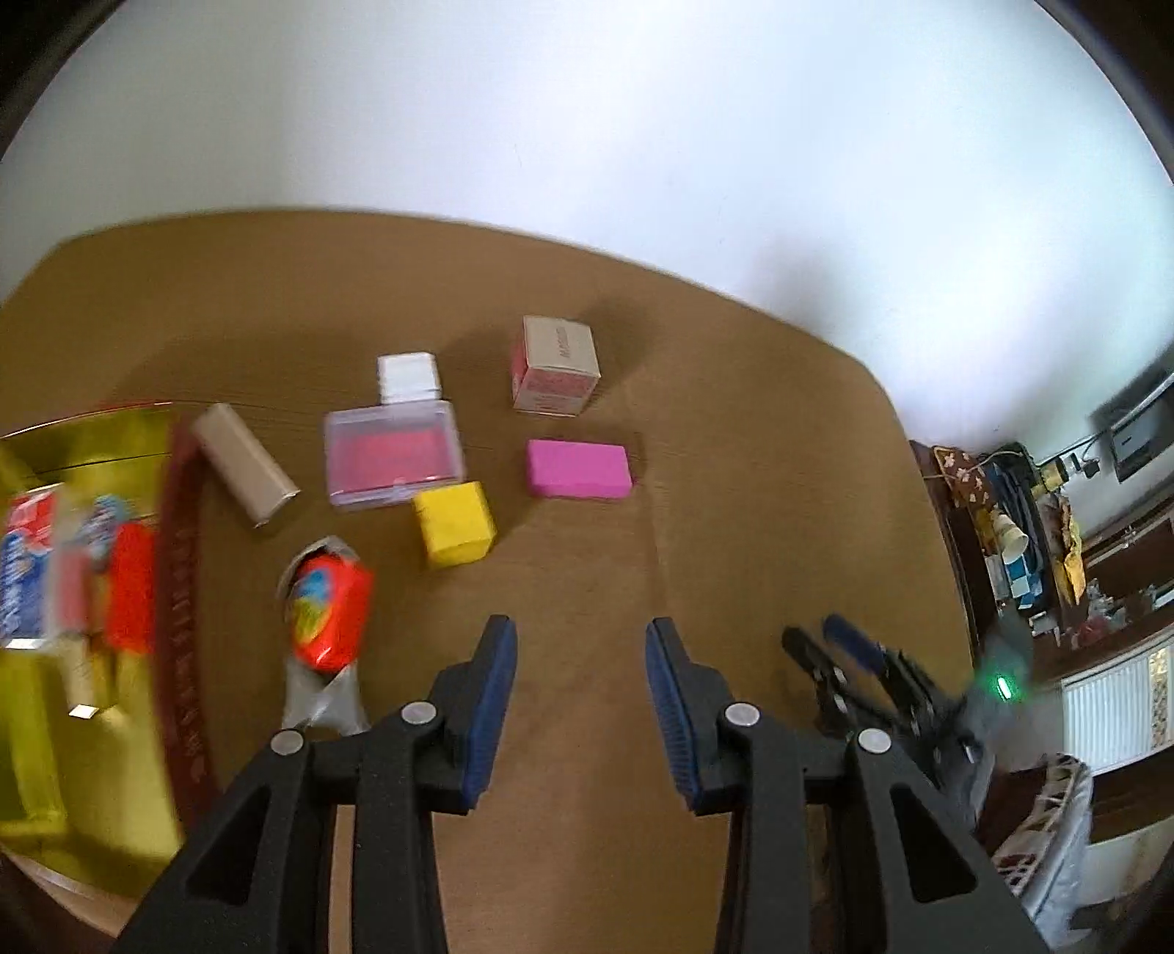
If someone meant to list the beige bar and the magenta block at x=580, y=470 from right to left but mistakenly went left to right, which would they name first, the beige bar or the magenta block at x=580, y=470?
The beige bar.

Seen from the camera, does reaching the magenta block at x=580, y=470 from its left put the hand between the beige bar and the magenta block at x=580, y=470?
Yes.

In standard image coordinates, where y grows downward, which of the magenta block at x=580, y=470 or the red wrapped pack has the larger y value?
The red wrapped pack.

